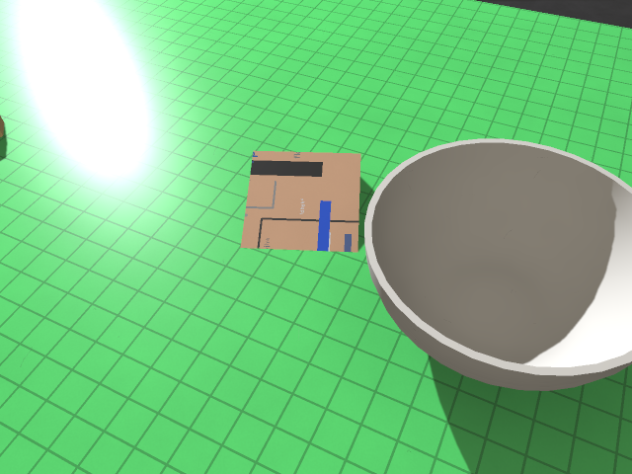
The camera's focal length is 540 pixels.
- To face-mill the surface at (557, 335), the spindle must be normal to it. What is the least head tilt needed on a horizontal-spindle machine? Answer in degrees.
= 81
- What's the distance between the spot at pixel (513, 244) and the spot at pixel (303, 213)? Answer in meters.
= 0.11
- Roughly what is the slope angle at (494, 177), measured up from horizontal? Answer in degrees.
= 71
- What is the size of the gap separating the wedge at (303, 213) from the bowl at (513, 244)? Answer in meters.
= 0.03
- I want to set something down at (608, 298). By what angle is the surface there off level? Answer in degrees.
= 50
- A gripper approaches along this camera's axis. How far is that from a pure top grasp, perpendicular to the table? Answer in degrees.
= 41
